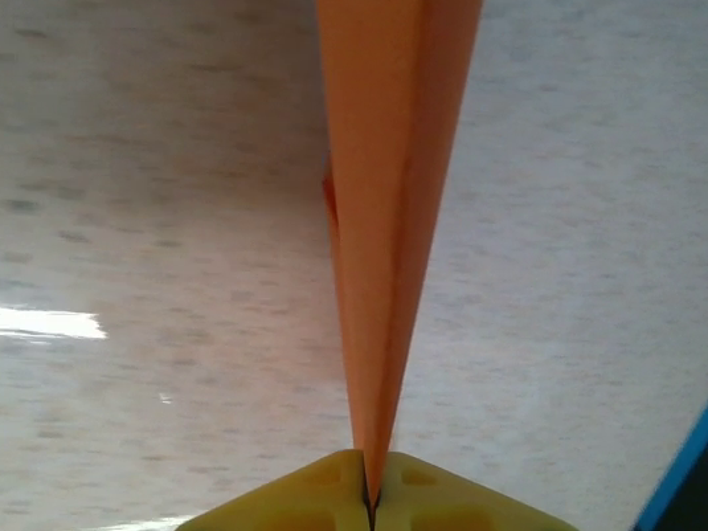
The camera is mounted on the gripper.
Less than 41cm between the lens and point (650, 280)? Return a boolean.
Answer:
true
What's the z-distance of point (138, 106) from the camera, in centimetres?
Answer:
11.6cm
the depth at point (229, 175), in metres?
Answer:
0.133m
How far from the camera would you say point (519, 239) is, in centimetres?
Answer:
20.3cm
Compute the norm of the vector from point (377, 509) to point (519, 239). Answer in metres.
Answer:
0.154m
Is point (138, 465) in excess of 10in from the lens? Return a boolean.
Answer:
false
